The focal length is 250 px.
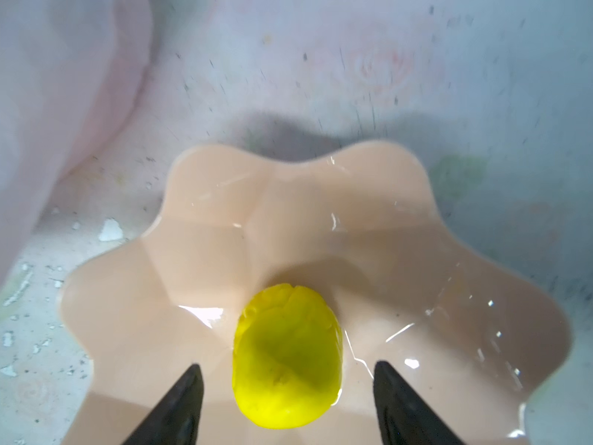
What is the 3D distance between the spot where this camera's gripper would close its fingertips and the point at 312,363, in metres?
0.033

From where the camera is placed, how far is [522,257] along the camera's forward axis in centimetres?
18.0

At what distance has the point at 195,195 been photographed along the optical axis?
0.134 meters

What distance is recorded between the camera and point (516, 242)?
180mm

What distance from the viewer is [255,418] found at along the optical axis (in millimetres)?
117

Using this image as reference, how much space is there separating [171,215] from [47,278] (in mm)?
157

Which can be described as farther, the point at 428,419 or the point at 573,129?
the point at 573,129

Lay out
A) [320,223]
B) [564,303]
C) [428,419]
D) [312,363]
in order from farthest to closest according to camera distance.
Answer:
[564,303], [320,223], [312,363], [428,419]

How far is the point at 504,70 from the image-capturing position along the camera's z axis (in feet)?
0.614

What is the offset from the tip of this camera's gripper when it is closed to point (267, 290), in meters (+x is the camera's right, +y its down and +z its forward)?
(-0.012, -0.015, 0.054)

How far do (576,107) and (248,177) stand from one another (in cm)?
22.7

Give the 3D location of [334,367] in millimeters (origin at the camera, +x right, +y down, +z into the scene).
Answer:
(19, 70, 128)

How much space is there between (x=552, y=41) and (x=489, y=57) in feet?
0.136

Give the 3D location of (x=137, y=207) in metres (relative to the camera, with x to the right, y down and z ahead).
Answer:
(-0.128, -0.011, 0.193)

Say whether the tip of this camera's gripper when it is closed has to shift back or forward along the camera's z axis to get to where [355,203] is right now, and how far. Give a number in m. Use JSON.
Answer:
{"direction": "forward", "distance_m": 0.044}

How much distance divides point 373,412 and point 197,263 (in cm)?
15.1

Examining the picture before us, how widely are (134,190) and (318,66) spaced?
0.170 m

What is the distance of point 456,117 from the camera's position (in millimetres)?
187

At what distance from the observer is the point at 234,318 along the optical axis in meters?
0.172

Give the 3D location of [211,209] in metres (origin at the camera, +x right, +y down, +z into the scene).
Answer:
(-0.050, -0.007, 0.141)

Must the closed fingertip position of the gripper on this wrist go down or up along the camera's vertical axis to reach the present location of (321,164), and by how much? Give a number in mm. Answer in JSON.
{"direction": "up", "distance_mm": 80}

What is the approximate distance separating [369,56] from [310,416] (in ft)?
0.717

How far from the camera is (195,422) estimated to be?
0.270ft

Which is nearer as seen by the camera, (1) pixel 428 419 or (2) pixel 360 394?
(1) pixel 428 419

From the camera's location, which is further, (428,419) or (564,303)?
(564,303)

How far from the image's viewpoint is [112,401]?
0.133 m

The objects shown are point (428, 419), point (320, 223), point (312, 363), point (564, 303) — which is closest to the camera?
point (428, 419)
